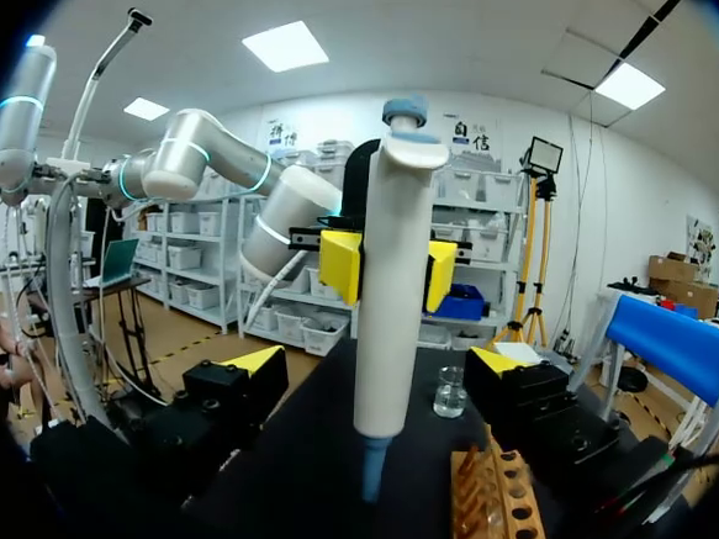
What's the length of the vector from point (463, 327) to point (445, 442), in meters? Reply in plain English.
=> It comes to 2.00 m.
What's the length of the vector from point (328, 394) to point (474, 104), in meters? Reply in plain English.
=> It comes to 2.70 m.
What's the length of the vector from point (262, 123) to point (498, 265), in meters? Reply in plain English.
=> It comes to 2.94 m.
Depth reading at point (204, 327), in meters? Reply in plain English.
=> Around 2.39 m.
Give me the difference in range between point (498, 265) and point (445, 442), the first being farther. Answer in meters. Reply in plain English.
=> 1.29 m farther.
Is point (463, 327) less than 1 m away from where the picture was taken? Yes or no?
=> no
